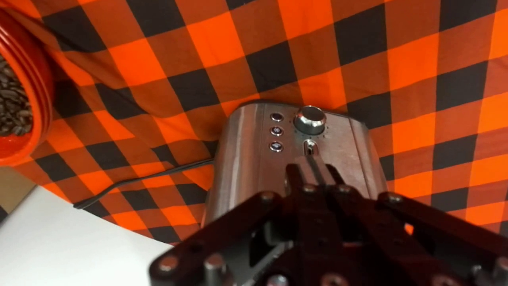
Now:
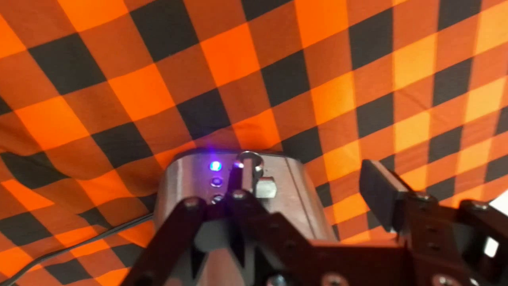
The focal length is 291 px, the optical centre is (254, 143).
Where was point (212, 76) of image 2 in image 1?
[283, 28]
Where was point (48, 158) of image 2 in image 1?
[131, 93]
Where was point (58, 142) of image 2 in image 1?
[140, 81]
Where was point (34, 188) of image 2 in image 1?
[119, 118]
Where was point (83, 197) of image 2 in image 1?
[157, 133]
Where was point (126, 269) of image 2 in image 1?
[186, 206]
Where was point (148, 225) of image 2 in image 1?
[208, 169]
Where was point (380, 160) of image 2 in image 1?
[458, 139]
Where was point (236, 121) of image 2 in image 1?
[302, 77]
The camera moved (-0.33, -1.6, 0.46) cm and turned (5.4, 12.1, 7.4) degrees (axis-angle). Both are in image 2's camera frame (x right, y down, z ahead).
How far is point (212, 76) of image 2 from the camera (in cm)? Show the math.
Match in image 1: (283, 28)
Lens distortion: small
Corrected for the turn = (283, 28) rotated by (-5.4, -12.1, -7.4) degrees = (209, 59)
Disparity in y = 59 - 76 = -17 px
Pixels from centre = 59 - 143 = -84 px
Depth = (focal length * move down - pixels from centre * move ahead) / disparity = (291 * (-1.6) - (-84) * 0.46) / (-17) = (-465.6 - (-38.64)) / (-17) = -426.96 / (-17) = 25.1 cm
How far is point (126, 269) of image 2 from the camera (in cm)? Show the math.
Match in image 1: (186, 206)
Lens distortion: small
Corrected for the turn = (186, 206) rotated by (-5.4, -12.1, -7.4) degrees = (126, 255)
Disparity in y = 255 - 269 = -14 px
Pixels from centre = 255 - 143 = 112 px
Depth = (focal length * move down - pixels from centre * move ahead) / disparity = (291 * (-1.6) - 112 * 0.46) / (-14) = (-465.6 - 51.52) / (-14) = -517.12 / (-14) = 36.9 cm
